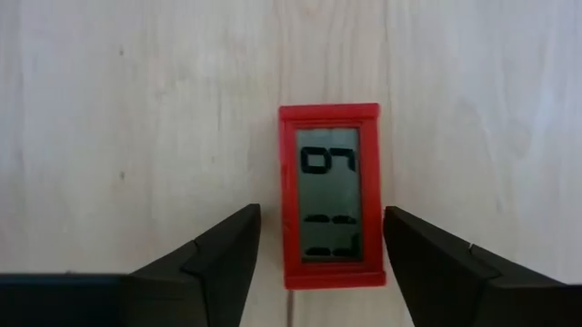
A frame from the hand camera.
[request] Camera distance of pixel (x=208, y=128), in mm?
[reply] 114 millimetres
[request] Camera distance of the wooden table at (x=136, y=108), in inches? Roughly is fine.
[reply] 4 inches
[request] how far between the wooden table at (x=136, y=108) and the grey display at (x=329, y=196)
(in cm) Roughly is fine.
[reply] 8 centimetres
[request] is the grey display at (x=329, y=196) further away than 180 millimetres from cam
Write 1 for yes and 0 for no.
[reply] 0
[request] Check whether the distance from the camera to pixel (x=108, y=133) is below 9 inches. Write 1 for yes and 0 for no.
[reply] 1
